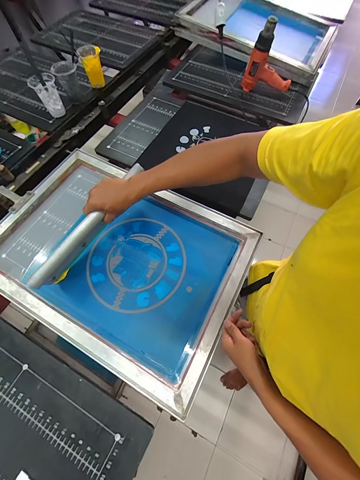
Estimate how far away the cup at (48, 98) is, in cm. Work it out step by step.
Edges: (34, 74), (65, 114)
True span ≈ 18.9 cm
Apparent span = √((65 - 34)² + (114 - 74)²) = 51 px
Focal length ≈ 210 px
Distance from the camera = focal length × true span / apparent span = 210 × 18.9 / 51 = 77.8 cm
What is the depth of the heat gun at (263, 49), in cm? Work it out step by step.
Edges: (272, 15), (273, 87)
True span ≈ 26.4 cm
Apparent span = √((273 - 272)² + (87 - 15)²) = 72 px
Distance from the camera = focal length × true span / apparent span = 210 × 26.4 / 72 = 77.0 cm
